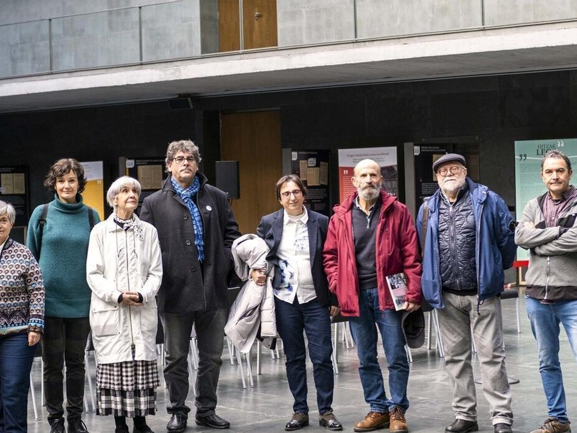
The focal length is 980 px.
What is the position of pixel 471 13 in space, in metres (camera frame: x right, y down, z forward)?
(2.54, -2.82, 13.70)

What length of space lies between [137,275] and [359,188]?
1.53 metres

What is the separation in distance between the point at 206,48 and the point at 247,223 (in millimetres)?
4403

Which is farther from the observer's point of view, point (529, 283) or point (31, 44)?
point (31, 44)

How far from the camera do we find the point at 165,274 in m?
6.51

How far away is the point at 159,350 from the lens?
30.8 feet

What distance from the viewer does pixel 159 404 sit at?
24.5 feet

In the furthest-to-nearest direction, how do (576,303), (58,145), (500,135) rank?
(58,145), (500,135), (576,303)

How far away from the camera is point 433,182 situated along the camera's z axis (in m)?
15.9

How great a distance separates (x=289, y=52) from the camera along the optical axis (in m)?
15.1

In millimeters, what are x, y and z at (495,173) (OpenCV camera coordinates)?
(3309, -686, 15760)

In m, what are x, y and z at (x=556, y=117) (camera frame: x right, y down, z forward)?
(4.10, -1.52, 15.12)

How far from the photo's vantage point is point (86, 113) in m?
20.3

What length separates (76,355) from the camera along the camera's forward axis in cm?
632

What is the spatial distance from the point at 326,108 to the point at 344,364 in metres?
8.87

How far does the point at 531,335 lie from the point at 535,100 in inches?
227

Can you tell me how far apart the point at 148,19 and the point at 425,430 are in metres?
11.6

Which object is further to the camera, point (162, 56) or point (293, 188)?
point (162, 56)

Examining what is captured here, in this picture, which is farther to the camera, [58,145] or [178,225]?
[58,145]

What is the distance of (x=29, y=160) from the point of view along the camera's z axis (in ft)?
69.9

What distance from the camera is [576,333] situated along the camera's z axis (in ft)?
19.5

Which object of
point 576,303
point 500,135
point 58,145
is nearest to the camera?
point 576,303

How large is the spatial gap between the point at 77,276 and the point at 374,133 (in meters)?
11.1
